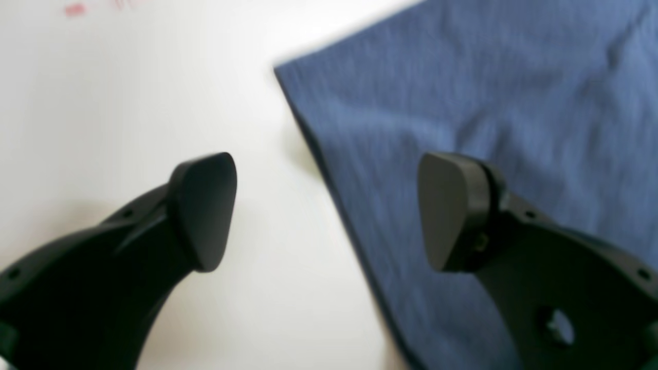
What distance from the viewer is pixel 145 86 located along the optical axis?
22.1 cm

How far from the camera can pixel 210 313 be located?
0.191 meters

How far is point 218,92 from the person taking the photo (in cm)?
21.7

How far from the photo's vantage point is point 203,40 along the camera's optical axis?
8.87 inches

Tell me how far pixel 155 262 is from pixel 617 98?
30.0 centimetres

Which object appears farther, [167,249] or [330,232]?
[330,232]

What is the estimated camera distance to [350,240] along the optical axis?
195 mm

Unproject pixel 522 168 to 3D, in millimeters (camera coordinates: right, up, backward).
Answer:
(134, 14, -198)

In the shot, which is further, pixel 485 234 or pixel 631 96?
pixel 631 96

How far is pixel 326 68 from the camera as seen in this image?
216 mm

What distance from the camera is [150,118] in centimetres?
21.7

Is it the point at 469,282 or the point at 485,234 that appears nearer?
the point at 485,234

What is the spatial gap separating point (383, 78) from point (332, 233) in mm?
124

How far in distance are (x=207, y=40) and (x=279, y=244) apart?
174 millimetres

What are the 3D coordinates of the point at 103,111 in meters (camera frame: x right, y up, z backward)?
(-0.185, 0.061, -0.220)

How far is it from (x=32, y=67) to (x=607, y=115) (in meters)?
0.460

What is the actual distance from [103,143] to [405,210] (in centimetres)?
23.7

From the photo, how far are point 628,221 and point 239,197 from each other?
26.9 cm

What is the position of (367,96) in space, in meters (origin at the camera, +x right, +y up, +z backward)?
(0.025, 0.069, -0.212)

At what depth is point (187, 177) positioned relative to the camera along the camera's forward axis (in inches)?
2.98

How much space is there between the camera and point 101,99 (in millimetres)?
222
